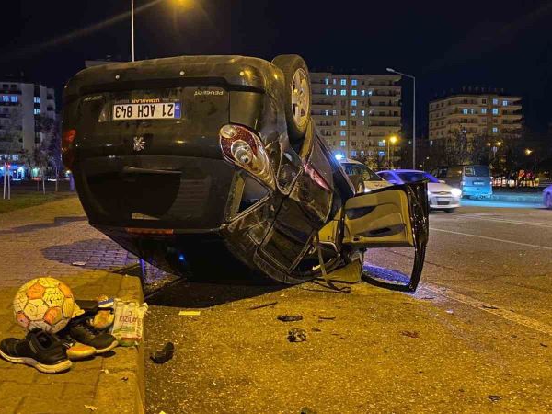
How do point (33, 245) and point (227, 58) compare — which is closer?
point (227, 58)

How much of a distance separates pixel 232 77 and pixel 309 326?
7.61ft

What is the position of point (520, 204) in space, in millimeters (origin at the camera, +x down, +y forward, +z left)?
(-99, 24916, -10381)

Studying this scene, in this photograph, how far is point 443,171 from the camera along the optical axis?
105 feet

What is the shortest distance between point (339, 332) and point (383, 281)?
238 cm

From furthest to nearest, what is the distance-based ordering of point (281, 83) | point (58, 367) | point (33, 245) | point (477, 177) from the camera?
point (477, 177), point (33, 245), point (281, 83), point (58, 367)

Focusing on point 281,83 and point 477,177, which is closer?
point 281,83

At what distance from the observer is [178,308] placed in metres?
5.94

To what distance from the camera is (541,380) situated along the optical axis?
3976mm

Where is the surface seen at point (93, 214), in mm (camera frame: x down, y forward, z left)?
(71, 5199, 1654)

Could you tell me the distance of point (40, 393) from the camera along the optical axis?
3.06 metres

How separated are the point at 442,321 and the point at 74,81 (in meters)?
3.98

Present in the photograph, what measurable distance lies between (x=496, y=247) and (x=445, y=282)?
3476 mm

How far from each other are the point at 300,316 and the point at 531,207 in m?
19.6

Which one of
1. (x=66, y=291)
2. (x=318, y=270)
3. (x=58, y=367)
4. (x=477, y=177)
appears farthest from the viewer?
(x=477, y=177)

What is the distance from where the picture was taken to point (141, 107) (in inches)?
184

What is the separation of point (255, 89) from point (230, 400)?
7.49 feet

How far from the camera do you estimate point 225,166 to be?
4.44 m

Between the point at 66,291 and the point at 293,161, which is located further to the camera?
the point at 293,161

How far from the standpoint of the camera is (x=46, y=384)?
3195 mm

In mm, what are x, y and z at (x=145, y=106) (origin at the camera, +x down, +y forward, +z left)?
(-819, 4676, 1058)

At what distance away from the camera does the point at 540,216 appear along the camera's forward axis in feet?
57.0

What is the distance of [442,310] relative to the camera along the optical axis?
5.86 metres
